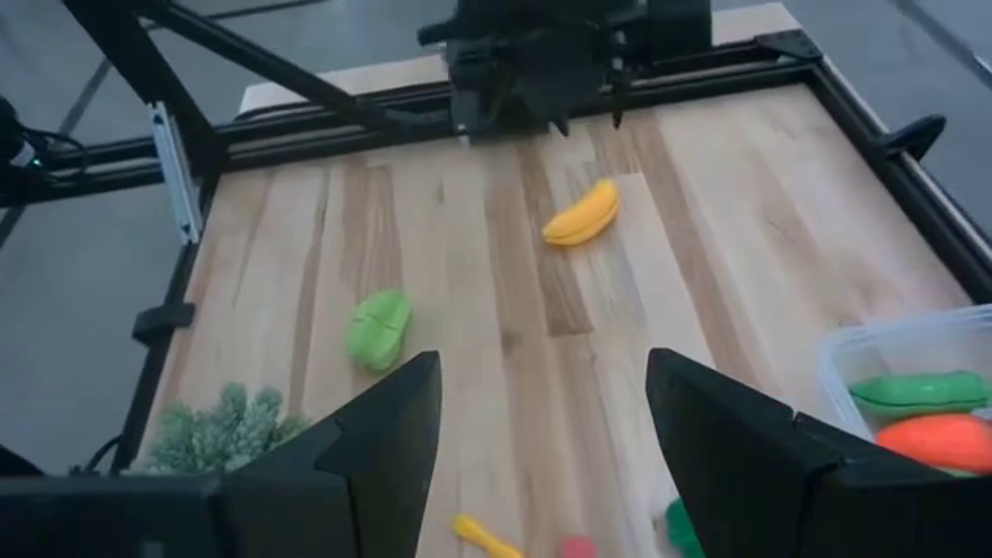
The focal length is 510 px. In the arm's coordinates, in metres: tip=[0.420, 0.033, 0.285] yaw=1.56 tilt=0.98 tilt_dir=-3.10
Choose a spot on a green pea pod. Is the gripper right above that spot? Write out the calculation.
Green pea pod: at (901, 396)
Going straight down, the gripper lands at: (549, 554)
Offset right in the image ≈ 0.259 m
Offset up in the image ≈ 0.093 m
Image right, in the arm's axes = (cos(yaw), sin(yaw)) = (cos(1.56), sin(1.56)) = (0.011, 1.000)
Image up, in the arm's axes = (-sin(yaw), cos(yaw)) = (-1.000, 0.011)
Move = offset right × image right + offset up × image up = 0.259 × (0.011, 1.000) + 0.093 × (-1.000, 0.011) = (-0.090, 0.260) m
Target = tip + move = (0.420, 0.033) + (-0.090, 0.260) = (0.330, 0.293) m
Distance to move = √((-0.090)² + 0.260²) = 0.275 m
Lined up (within 0.02 m)? 0.275 ≥ 0.02, so no
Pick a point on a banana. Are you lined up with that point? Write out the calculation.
Banana: at (583, 219)
Going straight down, the gripper lands at: (549, 554)
Offset right in the image ≈ 0.049 m
Offset up in the image ≈ 0.284 m
Image right, in the arm's axes = (cos(yaw), sin(yaw)) = (cos(1.56), sin(1.56)) = (0.011, 1.000)
Image up, in the arm's axes = (-sin(yaw), cos(yaw)) = (-1.000, 0.011)
Move = offset right × image right + offset up × image up = 0.049 × (0.011, 1.000) + 0.284 × (-1.000, 0.011) = (-0.283, 0.052) m
Target = tip + move = (0.420, 0.033) + (-0.283, 0.052) = (0.137, 0.085) m
Distance to move = √((-0.283)² + 0.052²) = 0.288 m
Lined up (within 0.02 m)? 0.288 ≥ 0.02, so no
